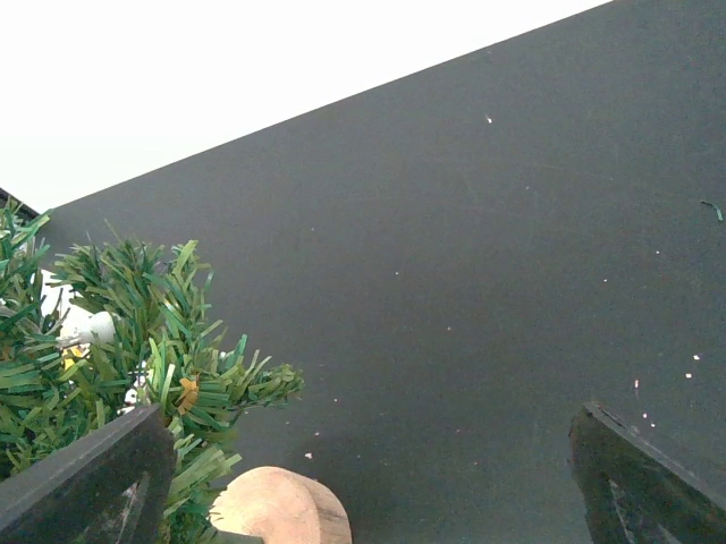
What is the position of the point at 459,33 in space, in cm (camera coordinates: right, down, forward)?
(12.3, -29.1, 53.4)

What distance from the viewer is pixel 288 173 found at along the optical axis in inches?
22.47

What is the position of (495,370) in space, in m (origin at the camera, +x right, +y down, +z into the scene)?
(0.102, 0.072, 0.332)

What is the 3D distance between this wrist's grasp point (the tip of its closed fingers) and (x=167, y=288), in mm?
119

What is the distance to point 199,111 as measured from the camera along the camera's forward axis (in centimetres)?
64.6

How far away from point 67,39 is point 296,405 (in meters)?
0.551

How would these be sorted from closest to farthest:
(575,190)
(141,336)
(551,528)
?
(141,336) → (551,528) → (575,190)

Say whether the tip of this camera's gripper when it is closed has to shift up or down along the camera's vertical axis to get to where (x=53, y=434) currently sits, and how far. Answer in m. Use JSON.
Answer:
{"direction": "down", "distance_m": 0.023}

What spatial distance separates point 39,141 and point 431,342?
0.717 meters

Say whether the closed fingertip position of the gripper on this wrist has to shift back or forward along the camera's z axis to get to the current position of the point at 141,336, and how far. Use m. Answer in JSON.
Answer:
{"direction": "forward", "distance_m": 0.087}

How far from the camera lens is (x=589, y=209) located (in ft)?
1.215

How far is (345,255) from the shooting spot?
1.492ft

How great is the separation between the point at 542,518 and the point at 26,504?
29.4 centimetres

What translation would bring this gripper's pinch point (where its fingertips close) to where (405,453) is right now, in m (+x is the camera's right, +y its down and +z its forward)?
(0.032, 0.100, 0.231)

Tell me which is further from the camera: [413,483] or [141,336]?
[413,483]

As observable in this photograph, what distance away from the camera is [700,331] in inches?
11.44

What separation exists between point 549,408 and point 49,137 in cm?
79.9

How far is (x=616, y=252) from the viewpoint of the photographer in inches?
13.46

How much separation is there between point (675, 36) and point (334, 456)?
20.02 inches

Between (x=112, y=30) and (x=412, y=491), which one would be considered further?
(x=112, y=30)

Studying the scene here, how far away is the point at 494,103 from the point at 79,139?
0.630m

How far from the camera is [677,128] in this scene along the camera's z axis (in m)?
0.377

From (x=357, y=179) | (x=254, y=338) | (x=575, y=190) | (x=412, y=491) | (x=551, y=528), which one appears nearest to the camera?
(x=551, y=528)

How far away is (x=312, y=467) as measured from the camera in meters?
0.349

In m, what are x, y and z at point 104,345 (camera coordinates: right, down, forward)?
(-0.101, 0.029, 0.175)

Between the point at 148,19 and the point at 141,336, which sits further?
the point at 148,19

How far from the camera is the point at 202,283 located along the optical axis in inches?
20.54
